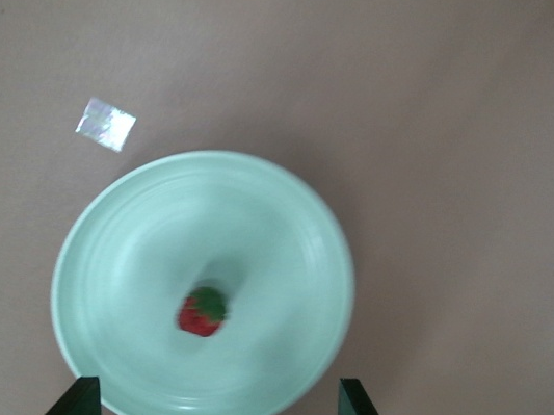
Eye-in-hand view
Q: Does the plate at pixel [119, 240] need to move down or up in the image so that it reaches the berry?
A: Down.
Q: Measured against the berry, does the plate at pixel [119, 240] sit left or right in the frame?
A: Left.
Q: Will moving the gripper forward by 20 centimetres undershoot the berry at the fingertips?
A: No.
